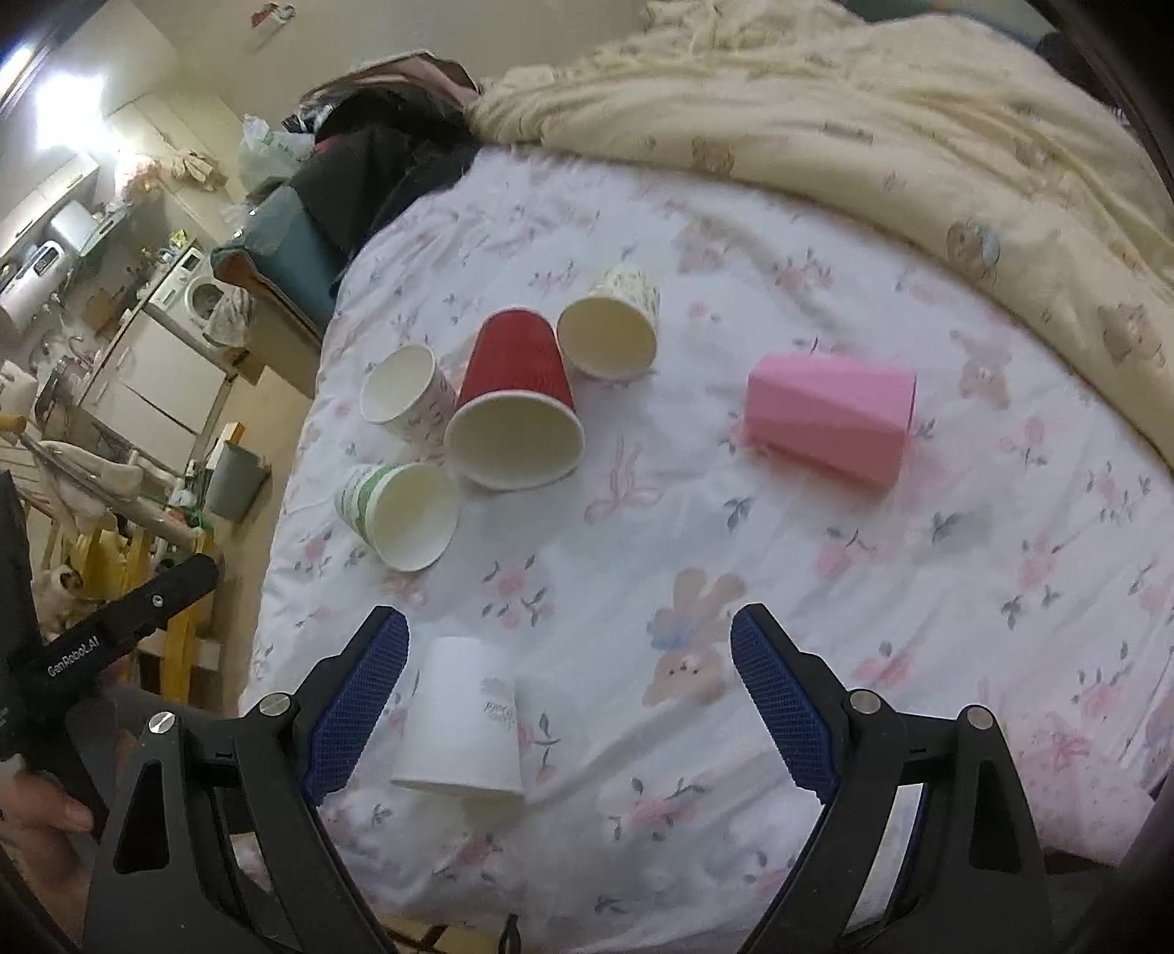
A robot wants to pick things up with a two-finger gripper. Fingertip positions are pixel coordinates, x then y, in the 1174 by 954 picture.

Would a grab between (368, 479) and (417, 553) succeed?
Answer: No

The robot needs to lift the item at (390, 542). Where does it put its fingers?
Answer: [[354, 556], [412, 457]]

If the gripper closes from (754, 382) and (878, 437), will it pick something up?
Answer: No

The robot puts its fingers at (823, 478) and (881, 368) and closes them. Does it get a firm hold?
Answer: Yes

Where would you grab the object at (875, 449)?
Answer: [[798, 476], [856, 358]]

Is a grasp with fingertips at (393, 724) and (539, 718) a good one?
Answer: Yes

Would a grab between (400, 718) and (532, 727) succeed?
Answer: Yes

